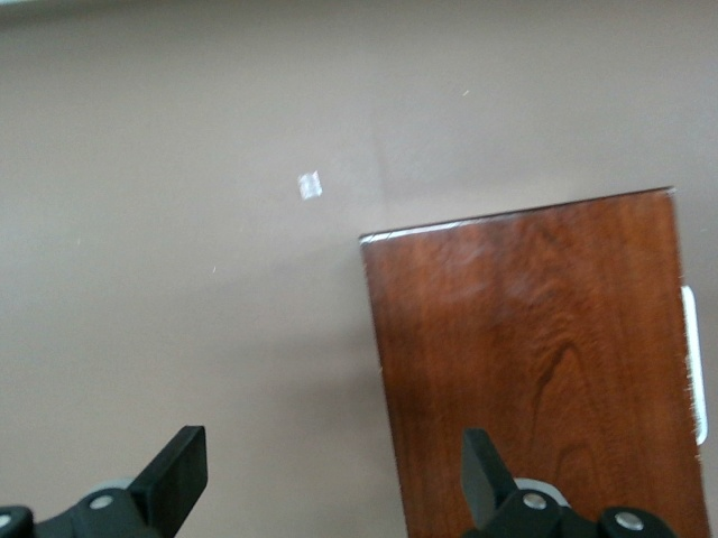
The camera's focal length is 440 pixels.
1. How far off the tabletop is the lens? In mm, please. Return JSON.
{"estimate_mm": 564}
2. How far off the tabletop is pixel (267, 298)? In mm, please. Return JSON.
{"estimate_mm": 0}
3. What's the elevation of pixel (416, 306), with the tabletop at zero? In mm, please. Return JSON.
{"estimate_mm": 210}
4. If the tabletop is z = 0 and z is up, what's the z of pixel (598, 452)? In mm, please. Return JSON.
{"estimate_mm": 210}
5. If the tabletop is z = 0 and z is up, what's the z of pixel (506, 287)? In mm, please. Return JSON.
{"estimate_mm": 210}
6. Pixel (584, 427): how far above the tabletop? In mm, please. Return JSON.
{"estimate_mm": 210}
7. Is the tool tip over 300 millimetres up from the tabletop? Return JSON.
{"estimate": true}
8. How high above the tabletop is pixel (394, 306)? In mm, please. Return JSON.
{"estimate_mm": 210}
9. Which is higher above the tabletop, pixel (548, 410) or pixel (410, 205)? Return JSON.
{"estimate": "pixel (548, 410)"}
